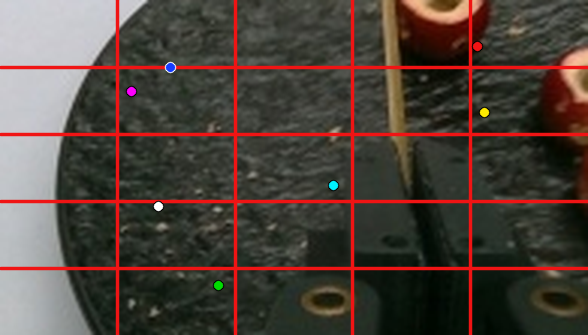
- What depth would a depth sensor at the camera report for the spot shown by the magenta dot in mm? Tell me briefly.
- 185 mm, roughly.
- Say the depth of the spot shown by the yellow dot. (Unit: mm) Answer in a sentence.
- The camera is 198 mm from the spot shown by the yellow dot.
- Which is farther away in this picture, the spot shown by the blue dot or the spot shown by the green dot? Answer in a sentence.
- The spot shown by the blue dot is the more distant one.
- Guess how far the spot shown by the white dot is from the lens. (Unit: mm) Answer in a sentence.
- It's roughly 166 mm from the lens.
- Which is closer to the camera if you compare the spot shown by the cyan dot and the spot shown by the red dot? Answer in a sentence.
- The spot shown by the cyan dot is nearer.
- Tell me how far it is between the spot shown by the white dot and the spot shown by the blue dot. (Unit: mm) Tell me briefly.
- Close to 49 mm.
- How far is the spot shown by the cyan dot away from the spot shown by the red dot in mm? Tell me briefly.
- Roughly 77 mm.
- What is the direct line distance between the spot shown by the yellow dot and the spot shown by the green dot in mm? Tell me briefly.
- Just about 98 mm.
